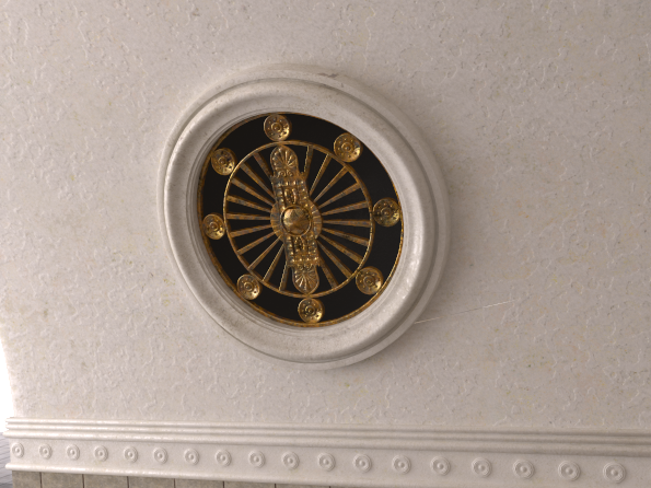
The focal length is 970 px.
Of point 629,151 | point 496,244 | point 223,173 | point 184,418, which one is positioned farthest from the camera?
point 184,418

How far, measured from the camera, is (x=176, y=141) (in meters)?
3.89

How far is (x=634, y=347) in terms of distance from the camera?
3577 mm

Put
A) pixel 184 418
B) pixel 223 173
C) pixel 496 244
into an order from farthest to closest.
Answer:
pixel 184 418 → pixel 223 173 → pixel 496 244

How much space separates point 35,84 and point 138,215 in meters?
0.69

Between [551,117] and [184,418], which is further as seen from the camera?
[184,418]

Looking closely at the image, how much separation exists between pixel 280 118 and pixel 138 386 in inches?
56.9

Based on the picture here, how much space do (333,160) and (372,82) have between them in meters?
0.75

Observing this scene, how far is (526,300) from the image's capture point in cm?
368

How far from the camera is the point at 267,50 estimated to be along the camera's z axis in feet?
11.9

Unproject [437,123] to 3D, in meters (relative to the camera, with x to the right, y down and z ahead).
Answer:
(0.40, -0.43, 3.59)

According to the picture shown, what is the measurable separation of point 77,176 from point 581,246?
2.10m

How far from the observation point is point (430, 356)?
12.6 ft

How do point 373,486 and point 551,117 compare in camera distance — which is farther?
point 373,486

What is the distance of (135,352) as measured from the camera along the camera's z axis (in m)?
4.33

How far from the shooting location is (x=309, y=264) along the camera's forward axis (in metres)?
3.92

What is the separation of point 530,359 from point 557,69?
1070 millimetres

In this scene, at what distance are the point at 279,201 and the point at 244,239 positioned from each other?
505 millimetres

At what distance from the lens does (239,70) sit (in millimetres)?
3713

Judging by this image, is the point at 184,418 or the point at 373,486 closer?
the point at 373,486

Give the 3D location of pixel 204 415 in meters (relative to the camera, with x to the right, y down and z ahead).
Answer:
(-0.54, 0.76, 4.23)

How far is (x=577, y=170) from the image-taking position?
11.5 feet

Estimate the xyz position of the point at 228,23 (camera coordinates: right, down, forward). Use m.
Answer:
(-0.36, -0.81, 3.62)
